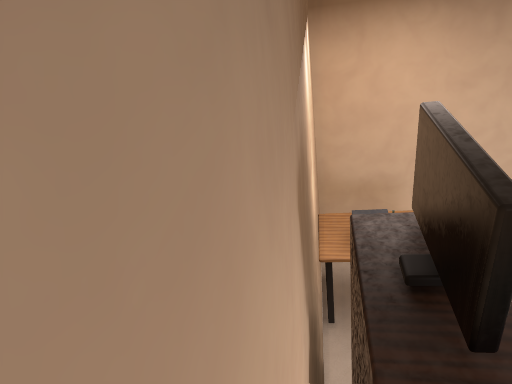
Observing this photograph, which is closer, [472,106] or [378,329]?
[378,329]

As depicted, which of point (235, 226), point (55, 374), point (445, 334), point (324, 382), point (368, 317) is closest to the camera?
point (55, 374)

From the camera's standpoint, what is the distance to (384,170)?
4679 mm

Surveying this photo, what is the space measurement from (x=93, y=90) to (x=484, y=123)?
4900 millimetres

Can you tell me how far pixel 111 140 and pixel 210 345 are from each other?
6.27 inches

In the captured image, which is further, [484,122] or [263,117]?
[484,122]

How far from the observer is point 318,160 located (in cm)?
472.4

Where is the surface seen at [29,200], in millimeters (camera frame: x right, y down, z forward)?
(-60, 2, 102)

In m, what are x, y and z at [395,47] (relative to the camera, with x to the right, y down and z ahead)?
(1.434, -1.486, 3.975)

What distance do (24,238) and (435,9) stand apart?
445.4 centimetres

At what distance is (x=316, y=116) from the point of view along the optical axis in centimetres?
444.9

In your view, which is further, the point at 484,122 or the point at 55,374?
the point at 484,122

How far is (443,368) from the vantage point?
1.133m

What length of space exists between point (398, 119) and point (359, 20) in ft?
3.812

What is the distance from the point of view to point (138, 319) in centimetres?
15.7

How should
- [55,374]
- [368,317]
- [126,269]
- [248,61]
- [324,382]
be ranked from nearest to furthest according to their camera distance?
[55,374], [126,269], [248,61], [368,317], [324,382]

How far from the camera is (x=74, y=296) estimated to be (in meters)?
0.118

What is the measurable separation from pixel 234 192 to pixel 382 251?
141.3cm

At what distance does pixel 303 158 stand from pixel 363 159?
10.886ft

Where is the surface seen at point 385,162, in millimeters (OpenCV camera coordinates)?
(1549, -353, 4625)

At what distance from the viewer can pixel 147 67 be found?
0.176m

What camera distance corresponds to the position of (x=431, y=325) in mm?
1267

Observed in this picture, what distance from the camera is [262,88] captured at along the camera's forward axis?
525 mm
